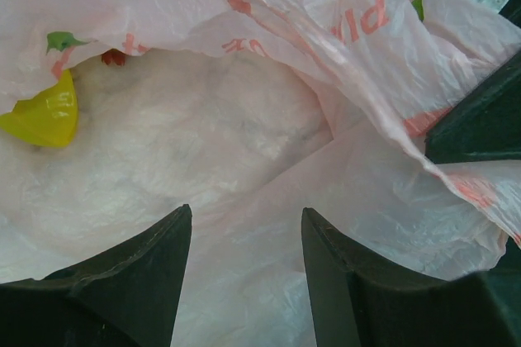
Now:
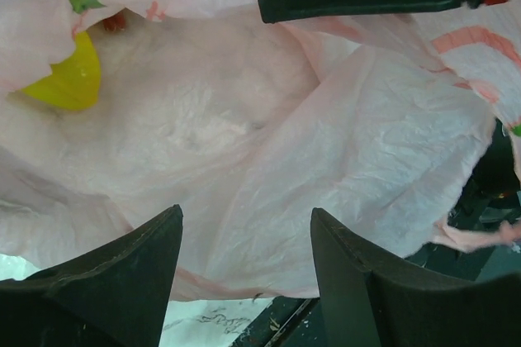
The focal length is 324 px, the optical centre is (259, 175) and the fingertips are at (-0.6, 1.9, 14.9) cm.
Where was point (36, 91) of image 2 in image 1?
[9, 126]
